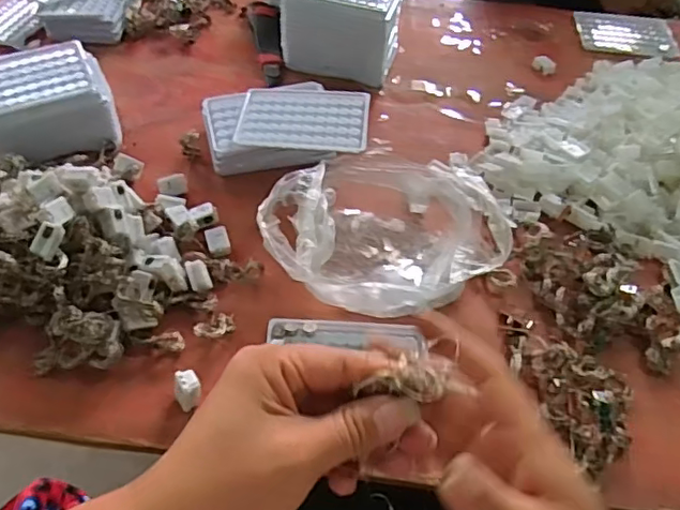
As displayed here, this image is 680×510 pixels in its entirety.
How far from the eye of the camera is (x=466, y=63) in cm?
78.9

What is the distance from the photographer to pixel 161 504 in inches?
9.21

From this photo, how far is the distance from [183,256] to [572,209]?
14.99 inches

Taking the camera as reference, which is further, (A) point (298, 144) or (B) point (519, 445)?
(A) point (298, 144)

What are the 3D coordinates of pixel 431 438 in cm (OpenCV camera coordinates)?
(4.0, 8.2, 27.2)

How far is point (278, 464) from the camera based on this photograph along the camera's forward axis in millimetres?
236

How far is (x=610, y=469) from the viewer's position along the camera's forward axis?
449mm

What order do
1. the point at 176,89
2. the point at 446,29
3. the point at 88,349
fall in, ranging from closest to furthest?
1. the point at 88,349
2. the point at 176,89
3. the point at 446,29

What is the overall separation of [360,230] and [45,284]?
0.285 meters

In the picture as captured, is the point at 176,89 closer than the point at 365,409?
No

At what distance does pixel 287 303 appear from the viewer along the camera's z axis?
0.534m

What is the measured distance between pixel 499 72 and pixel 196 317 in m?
0.513

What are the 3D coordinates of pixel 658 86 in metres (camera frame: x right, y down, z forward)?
(0.354, -0.189, 0.682)

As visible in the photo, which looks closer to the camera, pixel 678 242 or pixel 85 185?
pixel 85 185

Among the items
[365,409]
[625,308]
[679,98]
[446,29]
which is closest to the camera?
[365,409]

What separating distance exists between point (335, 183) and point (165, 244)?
0.559 feet

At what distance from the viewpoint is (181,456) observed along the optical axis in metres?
0.244

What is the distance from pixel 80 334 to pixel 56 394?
48 millimetres

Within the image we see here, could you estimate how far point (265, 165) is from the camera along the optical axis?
60.5cm

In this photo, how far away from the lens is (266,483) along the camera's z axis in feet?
0.768

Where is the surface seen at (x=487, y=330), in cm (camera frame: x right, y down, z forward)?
(12.6, 6.4, 52.5)

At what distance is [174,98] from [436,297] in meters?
0.409

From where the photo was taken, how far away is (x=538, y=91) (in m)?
0.754
